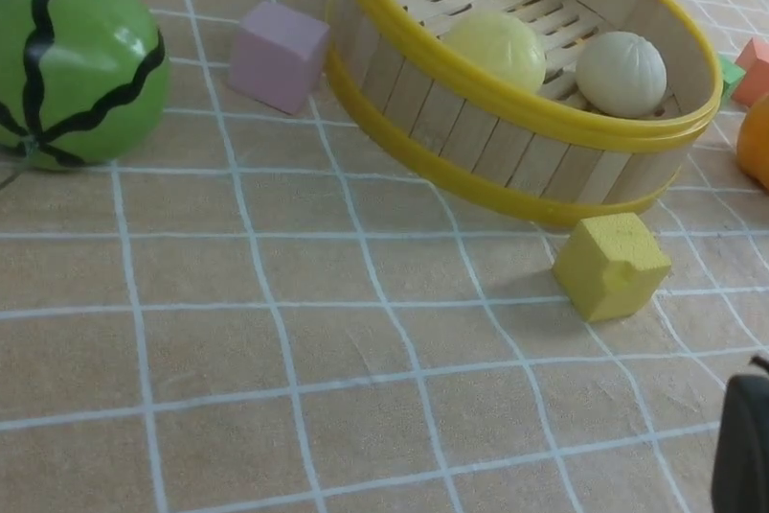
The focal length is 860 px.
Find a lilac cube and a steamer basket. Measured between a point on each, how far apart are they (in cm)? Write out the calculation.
Lilac cube: pixel (280, 46), depth ≈ 40.2 cm
Steamer basket: pixel (556, 164), depth ≈ 41.5 cm
Difference across the image ≈ 14.1 cm
Depth difference = 41.5 - 40.2 = 1.3 cm
Distance = √(difference across the image² + depth difference²) = √(14.1² + 1.3²) = 14.2 cm
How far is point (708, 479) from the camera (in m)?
0.357
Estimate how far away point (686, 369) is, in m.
0.402
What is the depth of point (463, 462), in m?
0.319
